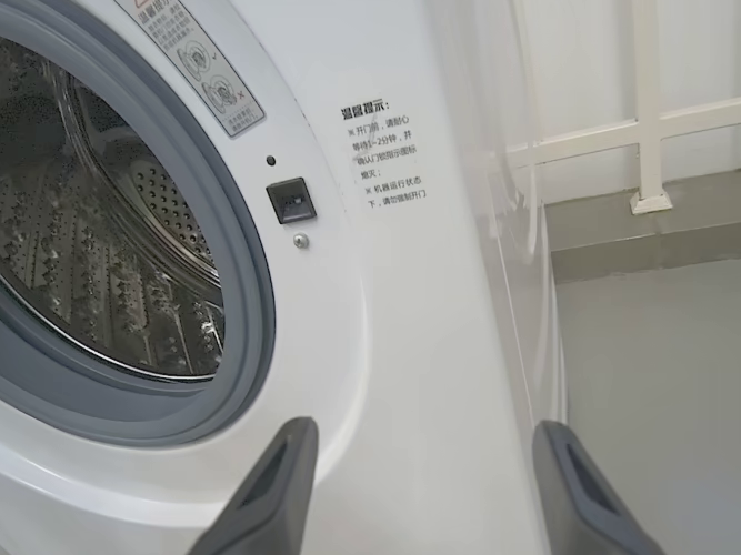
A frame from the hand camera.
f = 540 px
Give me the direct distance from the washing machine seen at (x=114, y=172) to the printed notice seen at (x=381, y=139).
~0.571 metres

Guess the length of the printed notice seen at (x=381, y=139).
~0.046 metres

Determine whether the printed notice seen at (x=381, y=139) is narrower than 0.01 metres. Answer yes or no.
no

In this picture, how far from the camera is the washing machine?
~0.666 metres

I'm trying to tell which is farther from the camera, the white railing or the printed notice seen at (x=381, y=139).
the white railing

